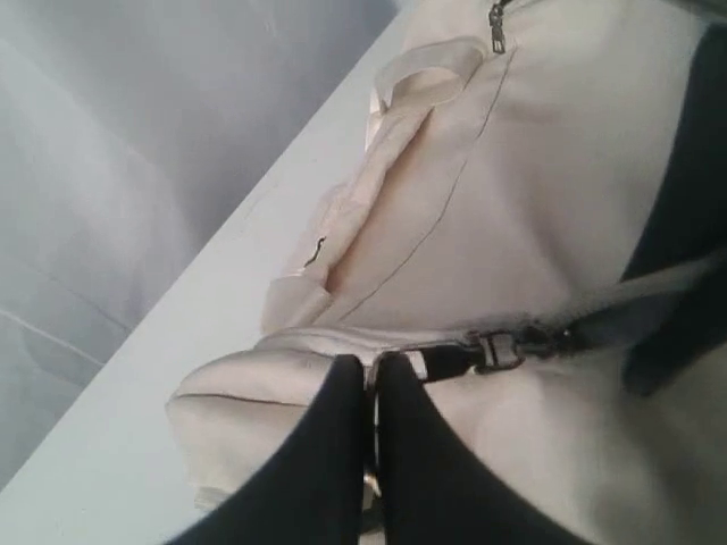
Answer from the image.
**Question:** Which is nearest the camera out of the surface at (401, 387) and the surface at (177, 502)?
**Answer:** The surface at (401, 387)

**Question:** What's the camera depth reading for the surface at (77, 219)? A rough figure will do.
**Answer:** 563 mm

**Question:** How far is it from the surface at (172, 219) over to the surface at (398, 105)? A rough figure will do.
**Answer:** 318 mm

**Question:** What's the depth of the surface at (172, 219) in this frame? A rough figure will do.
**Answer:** 631 mm

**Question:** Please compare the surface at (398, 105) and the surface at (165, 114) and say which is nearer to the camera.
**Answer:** The surface at (398, 105)

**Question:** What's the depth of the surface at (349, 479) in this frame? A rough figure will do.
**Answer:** 75 mm

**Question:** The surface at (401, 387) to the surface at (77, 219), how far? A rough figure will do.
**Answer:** 550 mm

